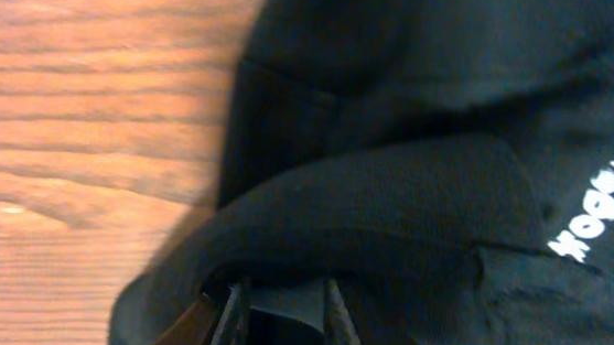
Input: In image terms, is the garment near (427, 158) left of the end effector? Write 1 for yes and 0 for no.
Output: 0
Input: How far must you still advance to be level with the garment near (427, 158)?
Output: 41mm
